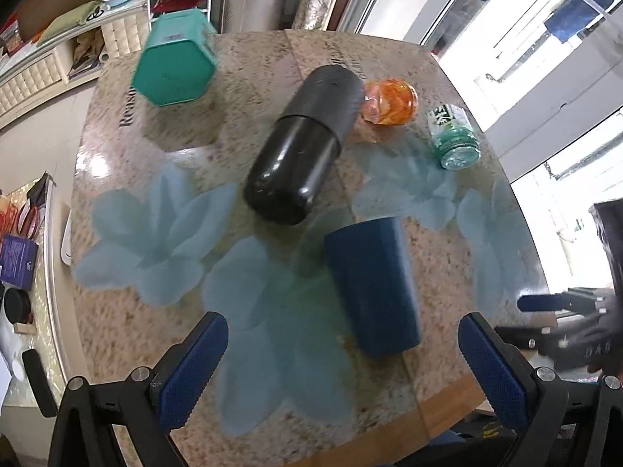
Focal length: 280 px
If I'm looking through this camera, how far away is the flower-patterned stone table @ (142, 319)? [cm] Roughly 19.9 cm.
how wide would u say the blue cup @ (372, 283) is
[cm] My estimate is 6.8 cm.
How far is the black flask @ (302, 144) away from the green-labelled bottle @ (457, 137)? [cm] Close to 21.8 cm.
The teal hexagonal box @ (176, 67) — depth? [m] Approximately 0.225 m.
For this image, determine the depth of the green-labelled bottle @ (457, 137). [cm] Close to 33.3 cm.
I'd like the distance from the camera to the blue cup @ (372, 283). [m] 0.228 m from the camera.
